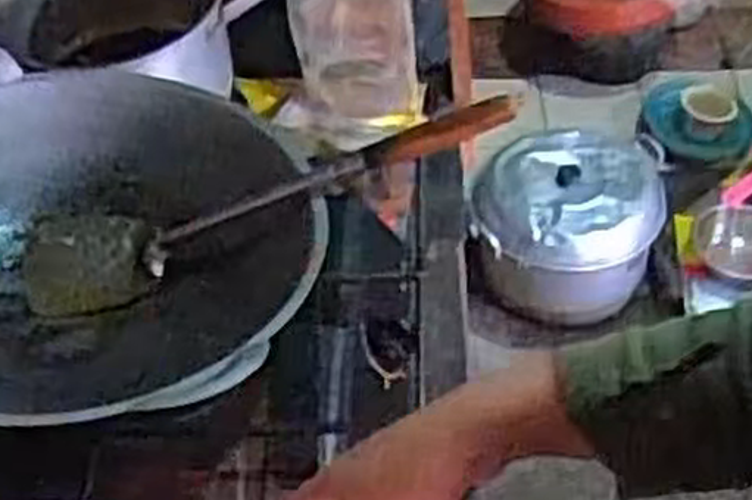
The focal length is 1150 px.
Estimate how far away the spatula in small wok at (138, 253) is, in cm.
87.8
